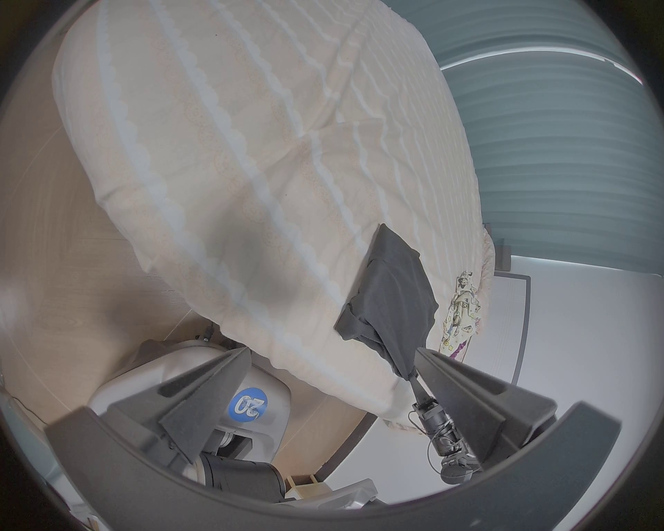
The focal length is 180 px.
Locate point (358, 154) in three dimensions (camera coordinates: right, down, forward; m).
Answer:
(0.036, -0.148, 0.214)

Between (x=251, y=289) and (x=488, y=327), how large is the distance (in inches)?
64.02

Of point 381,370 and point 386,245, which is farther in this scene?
point 381,370

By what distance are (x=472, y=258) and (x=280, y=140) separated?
106.7cm

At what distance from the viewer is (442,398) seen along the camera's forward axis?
2.40 inches

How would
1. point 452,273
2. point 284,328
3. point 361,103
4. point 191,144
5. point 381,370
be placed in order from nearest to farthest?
point 191,144 → point 284,328 → point 361,103 → point 381,370 → point 452,273

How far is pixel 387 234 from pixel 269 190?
165 mm

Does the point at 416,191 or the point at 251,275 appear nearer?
the point at 251,275

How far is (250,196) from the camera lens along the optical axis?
14.0cm

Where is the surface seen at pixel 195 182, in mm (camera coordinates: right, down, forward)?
(-105, -65, 111)

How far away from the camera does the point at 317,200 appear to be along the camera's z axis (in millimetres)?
185

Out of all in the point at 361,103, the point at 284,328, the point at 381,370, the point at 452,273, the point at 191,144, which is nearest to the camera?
the point at 191,144

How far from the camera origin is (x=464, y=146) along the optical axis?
2.388 feet

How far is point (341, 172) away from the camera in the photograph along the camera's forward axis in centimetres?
20.0

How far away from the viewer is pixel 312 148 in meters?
0.167

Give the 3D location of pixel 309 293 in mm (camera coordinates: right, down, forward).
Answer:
(-23, 30, 190)

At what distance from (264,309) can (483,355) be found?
1509 millimetres

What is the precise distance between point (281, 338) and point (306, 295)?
0.176ft

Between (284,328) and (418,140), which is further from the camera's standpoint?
(418,140)

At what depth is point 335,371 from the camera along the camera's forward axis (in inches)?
9.23

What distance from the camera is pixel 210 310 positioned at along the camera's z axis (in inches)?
5.53

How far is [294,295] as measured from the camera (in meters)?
0.179

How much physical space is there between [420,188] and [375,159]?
164 mm
